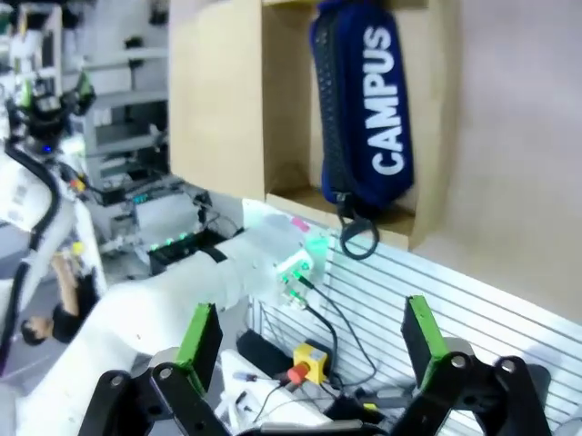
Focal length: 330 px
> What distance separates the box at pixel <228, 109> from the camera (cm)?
It's roughly 37cm from the lens.
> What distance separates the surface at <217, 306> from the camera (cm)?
It's roughly 54cm from the lens.
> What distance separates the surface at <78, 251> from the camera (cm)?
It's roughly 198cm from the lens.
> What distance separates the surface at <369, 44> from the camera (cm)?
It's roughly 28cm from the lens.
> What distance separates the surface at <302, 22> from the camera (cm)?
It's roughly 34cm from the lens.
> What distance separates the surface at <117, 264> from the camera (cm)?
It's roughly 226cm from the lens.
